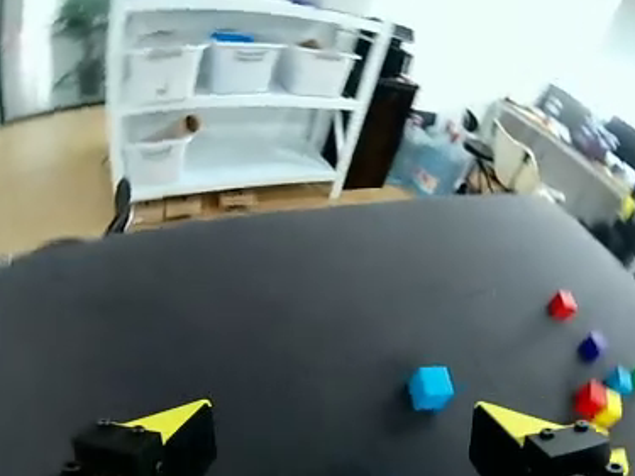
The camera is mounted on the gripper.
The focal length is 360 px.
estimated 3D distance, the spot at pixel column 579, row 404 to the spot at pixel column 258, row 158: 1744 mm
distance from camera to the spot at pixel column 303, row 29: 1723 mm
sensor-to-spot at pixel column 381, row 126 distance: 1894 mm
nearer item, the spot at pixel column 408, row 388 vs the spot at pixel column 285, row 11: the spot at pixel column 408, row 388
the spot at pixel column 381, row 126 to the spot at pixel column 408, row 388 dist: 1784 mm
